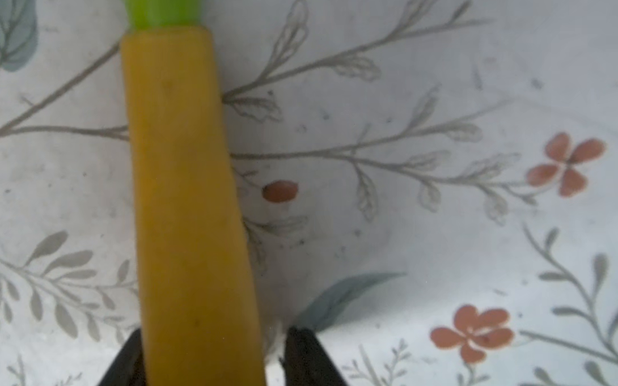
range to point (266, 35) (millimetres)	78
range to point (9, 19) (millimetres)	65
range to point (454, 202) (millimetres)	103
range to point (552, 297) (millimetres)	121
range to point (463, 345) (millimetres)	123
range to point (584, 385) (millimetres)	137
